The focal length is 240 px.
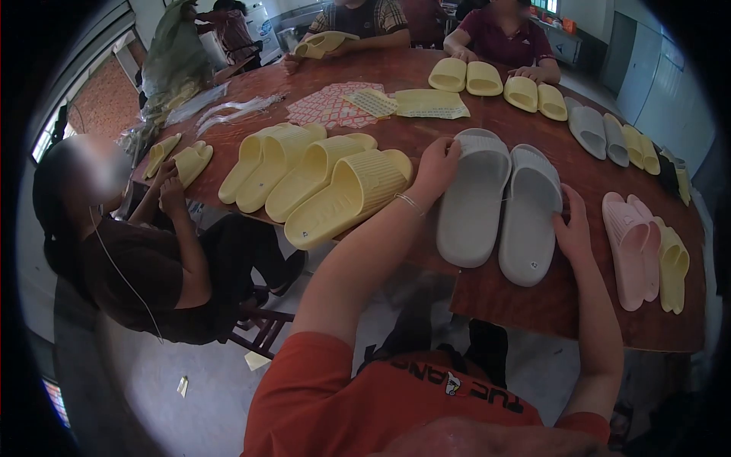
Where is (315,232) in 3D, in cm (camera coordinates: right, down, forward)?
(-9.2, -1.5, 35.9)

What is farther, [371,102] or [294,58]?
[294,58]

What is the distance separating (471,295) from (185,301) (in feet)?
1.944

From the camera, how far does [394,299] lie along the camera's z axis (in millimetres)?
913

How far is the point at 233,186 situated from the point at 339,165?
0.253 m

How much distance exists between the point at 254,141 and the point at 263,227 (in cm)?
40.3

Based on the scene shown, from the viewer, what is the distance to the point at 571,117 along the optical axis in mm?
388

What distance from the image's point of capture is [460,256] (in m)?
0.305

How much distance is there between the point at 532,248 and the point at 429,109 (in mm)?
383

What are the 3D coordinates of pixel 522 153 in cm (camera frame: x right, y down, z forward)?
(25.5, -15.2, 32.4)

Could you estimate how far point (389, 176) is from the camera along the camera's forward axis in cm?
34.6

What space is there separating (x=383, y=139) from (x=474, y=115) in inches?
9.04

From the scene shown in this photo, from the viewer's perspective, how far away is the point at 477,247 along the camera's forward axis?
302 mm

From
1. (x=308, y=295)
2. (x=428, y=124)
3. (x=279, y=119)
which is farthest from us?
(x=279, y=119)

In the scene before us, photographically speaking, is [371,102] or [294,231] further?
[371,102]

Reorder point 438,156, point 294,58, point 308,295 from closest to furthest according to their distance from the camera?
point 308,295
point 438,156
point 294,58

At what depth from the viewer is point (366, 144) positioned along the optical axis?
1.344 feet

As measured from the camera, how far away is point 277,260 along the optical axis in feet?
2.934

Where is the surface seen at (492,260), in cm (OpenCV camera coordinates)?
(17.0, 2.6, 30.8)

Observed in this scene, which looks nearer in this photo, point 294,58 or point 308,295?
point 308,295

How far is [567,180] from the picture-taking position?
33.3 cm

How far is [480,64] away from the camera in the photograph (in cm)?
47.0

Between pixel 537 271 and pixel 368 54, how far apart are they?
96.9cm
